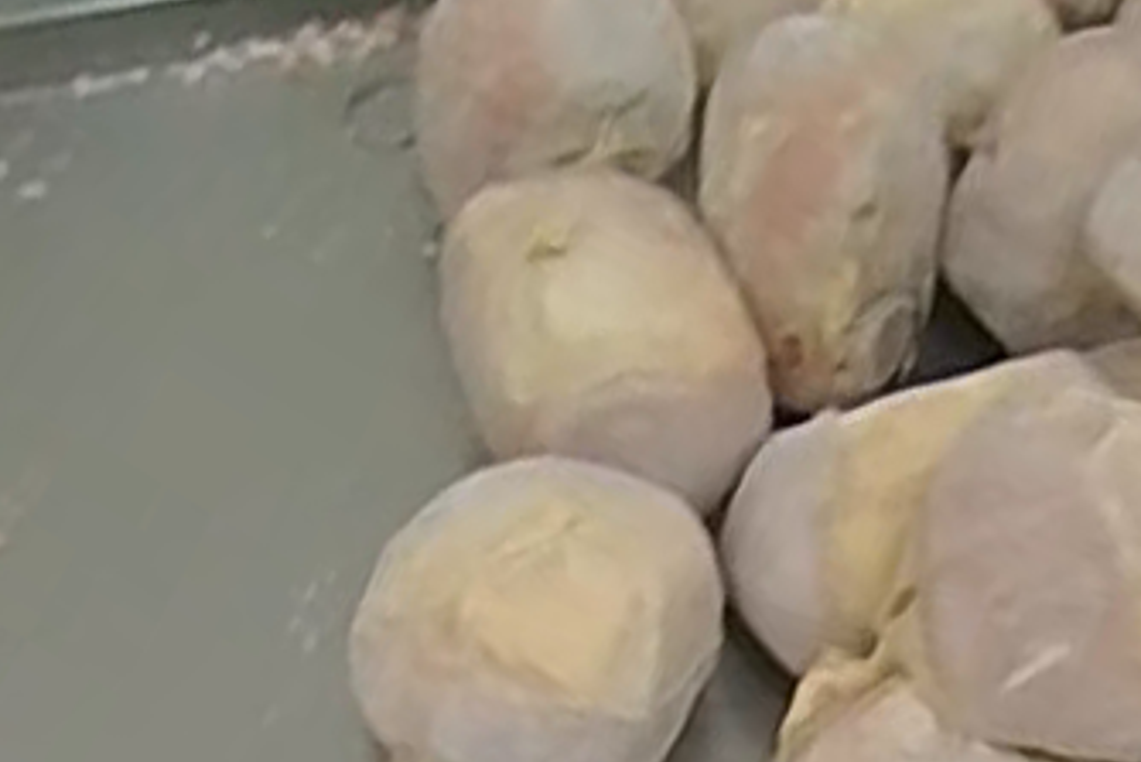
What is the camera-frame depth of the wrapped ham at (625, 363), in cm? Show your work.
Edges: (611, 169), (611, 467)
Physical span across the view ~ 11.6 cm
Apparent span = 467 - 169 = 298 px
Focal length ~ 1940 px
Depth = focal length * physical span / apparent span = 1940 * 11.6 / 298 = 75.5 cm
